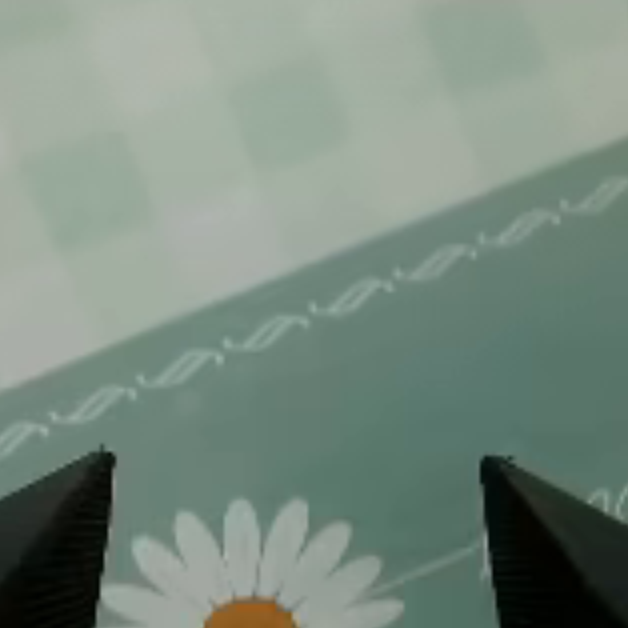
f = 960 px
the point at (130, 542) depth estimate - 14 in
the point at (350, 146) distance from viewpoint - 14 in
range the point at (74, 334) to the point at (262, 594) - 5 in
